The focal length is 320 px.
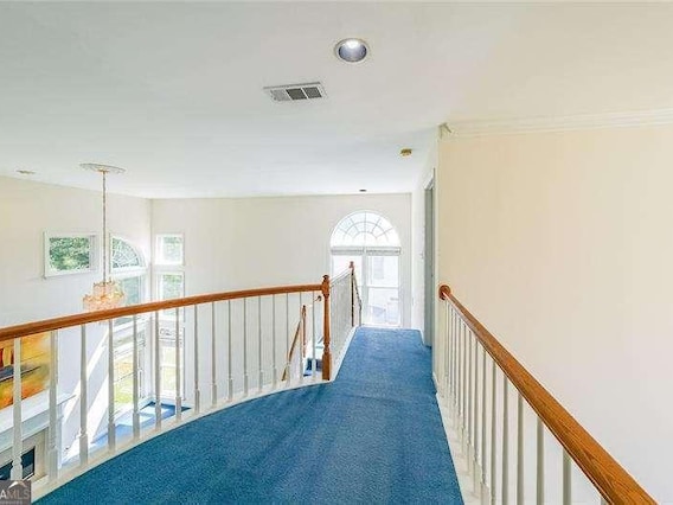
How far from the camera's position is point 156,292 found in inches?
298

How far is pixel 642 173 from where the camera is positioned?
243 centimetres

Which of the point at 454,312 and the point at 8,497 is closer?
the point at 8,497

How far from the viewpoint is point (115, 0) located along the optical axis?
129cm

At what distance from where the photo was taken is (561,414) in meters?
0.88

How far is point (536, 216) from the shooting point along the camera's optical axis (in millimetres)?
2557

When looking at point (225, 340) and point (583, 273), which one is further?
point (225, 340)

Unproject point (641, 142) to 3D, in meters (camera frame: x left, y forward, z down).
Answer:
(-2.34, 2.44, -0.84)

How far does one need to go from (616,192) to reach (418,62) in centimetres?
195

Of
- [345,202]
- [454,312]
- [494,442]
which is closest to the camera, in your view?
[494,442]

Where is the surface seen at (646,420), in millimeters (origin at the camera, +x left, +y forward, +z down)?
(-2339, 2393, 1265)

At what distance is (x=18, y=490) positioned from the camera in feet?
4.87

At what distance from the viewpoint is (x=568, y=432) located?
2.65ft

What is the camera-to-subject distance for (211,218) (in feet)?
24.0

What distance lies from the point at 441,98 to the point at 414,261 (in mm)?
3836

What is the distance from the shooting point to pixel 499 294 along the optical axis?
2606mm

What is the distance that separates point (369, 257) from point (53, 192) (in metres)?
5.75

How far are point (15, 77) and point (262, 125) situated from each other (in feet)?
4.96

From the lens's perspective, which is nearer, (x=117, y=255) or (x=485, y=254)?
(x=485, y=254)

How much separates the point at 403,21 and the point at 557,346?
100 inches

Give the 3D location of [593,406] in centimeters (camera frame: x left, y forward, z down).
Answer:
(-199, 246, 119)

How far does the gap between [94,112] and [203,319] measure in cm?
539

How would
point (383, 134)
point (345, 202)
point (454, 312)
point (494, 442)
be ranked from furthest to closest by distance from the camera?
point (345, 202) > point (383, 134) > point (454, 312) > point (494, 442)
